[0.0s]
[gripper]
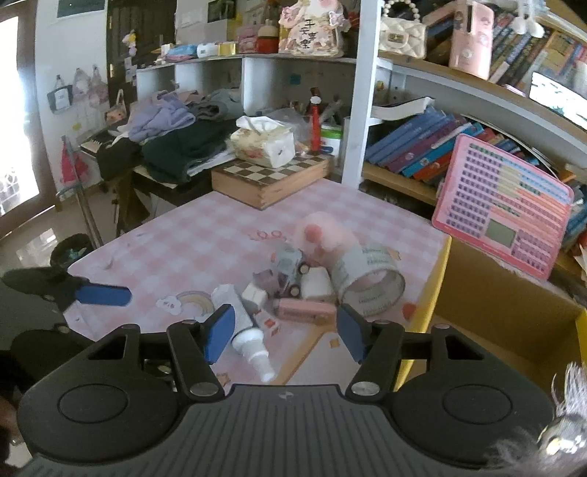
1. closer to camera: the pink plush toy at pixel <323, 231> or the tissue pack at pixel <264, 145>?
pink plush toy
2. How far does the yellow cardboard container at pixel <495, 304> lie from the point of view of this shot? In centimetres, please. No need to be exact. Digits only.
26
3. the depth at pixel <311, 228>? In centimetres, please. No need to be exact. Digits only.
35
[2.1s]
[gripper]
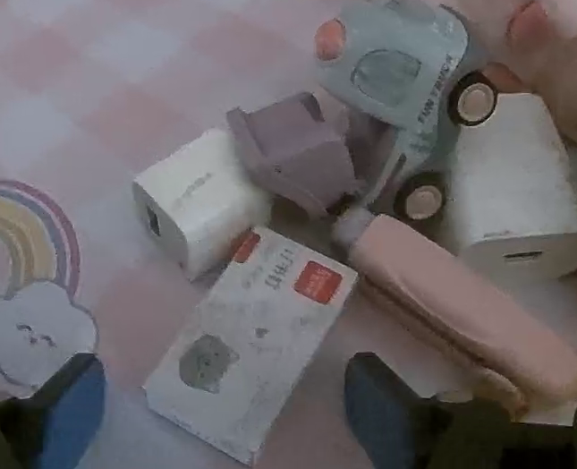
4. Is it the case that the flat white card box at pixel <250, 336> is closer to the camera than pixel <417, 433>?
No.
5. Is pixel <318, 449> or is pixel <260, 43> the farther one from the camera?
pixel <260, 43>
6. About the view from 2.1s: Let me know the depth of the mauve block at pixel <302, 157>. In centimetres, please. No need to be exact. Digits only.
17
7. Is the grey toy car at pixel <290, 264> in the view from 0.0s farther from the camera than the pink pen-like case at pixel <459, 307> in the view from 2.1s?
Yes.
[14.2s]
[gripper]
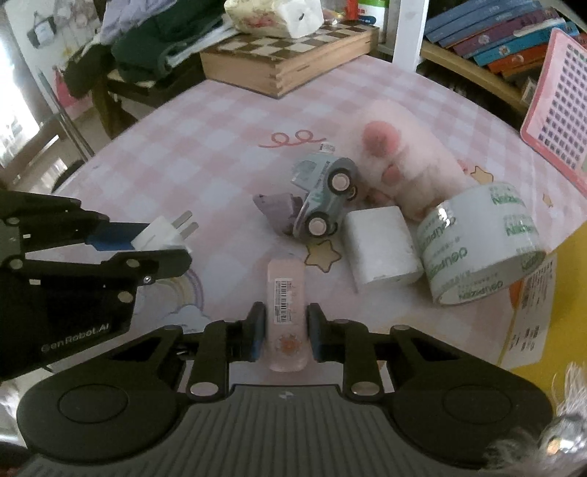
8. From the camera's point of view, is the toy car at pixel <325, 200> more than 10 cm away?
Yes.
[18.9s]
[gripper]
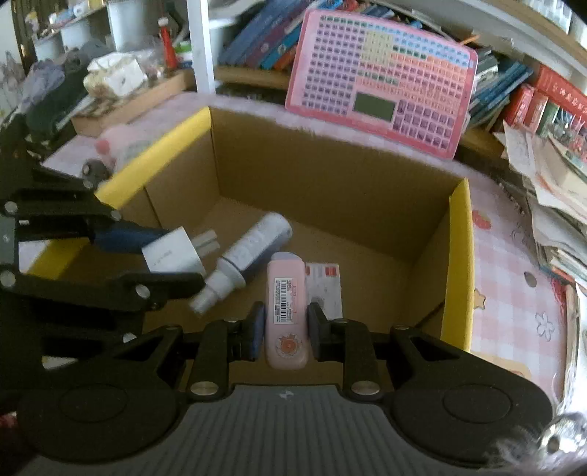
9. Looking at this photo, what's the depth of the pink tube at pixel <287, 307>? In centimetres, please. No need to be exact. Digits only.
14
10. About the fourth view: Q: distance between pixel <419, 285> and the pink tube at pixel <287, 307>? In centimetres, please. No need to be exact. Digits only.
13
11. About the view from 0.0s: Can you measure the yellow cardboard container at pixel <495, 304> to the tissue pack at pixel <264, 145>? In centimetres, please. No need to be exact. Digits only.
49
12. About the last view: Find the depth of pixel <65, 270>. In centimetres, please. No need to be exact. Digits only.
14
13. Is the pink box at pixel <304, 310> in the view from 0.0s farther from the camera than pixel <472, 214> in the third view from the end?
Yes.
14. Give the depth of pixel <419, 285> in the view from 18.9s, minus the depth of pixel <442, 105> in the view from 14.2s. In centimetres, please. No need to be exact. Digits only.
-9
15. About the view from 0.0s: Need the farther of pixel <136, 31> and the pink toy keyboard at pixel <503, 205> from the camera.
pixel <136, 31>
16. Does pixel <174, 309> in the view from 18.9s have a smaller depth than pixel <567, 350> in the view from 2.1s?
No.
